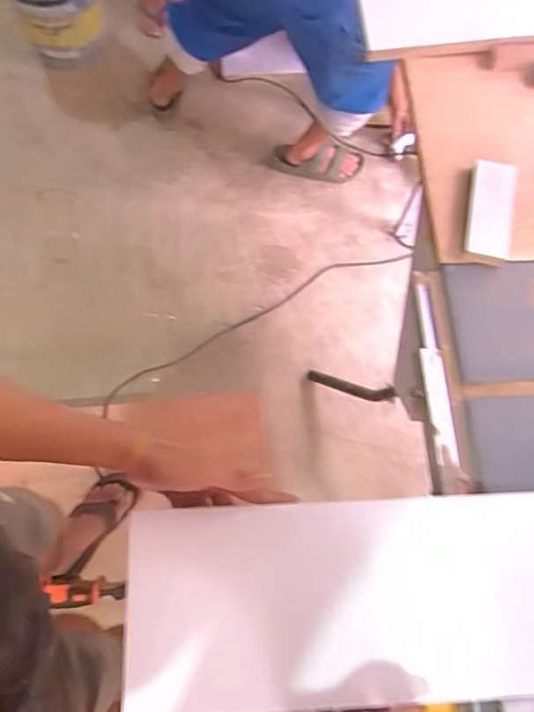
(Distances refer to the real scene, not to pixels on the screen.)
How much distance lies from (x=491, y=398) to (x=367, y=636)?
0.964ft

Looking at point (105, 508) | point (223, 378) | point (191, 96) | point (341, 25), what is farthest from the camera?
point (191, 96)

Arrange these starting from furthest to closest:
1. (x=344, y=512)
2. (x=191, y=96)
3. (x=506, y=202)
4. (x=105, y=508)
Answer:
1. (x=191, y=96)
2. (x=105, y=508)
3. (x=506, y=202)
4. (x=344, y=512)

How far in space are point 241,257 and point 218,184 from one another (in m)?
0.26

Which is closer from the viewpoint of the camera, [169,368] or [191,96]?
[169,368]

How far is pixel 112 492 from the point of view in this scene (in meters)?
1.25

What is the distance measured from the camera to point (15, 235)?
62.48 inches

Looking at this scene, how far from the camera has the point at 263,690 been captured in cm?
48.8

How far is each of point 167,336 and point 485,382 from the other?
1047 millimetres

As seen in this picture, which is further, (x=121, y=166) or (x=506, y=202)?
(x=121, y=166)

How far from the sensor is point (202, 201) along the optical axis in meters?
1.64

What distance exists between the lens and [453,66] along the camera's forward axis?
74.6 centimetres

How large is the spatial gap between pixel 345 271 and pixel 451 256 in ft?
3.07

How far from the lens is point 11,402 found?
1.395 feet

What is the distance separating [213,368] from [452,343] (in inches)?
36.86

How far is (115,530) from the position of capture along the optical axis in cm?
125.5

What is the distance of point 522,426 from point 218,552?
36.3 centimetres

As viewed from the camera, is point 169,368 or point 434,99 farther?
point 169,368

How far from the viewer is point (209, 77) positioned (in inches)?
69.90

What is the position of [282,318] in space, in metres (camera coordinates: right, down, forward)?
(0.045, -0.109, 1.534)

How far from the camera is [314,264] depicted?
1.60 meters

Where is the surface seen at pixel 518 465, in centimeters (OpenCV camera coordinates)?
(28.0, 12.2, 58.9)

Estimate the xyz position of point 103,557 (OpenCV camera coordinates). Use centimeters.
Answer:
(-38.1, 46.9, 123.1)
